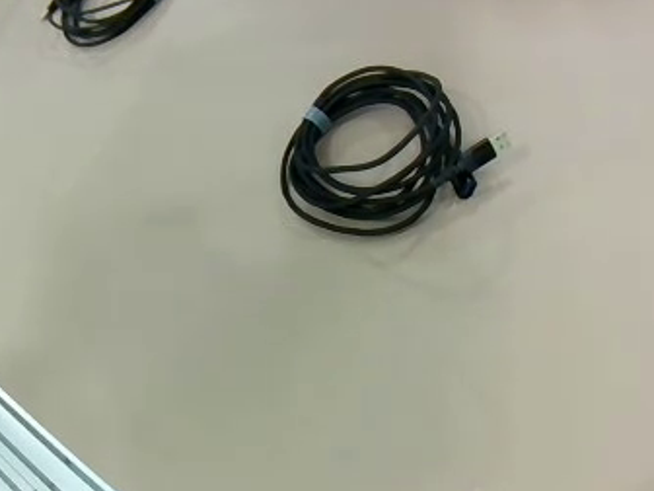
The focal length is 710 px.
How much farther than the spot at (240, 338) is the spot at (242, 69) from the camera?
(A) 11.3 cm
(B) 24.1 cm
(A)

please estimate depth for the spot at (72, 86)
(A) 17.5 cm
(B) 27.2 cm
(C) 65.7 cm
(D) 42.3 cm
(C)

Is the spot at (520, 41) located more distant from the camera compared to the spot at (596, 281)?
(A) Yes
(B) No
(A)

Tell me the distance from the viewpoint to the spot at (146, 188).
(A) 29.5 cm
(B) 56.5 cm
(B)

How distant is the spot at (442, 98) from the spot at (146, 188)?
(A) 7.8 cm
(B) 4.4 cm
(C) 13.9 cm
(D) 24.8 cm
(D)

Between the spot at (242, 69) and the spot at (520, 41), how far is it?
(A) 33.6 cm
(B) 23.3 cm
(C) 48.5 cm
(B)

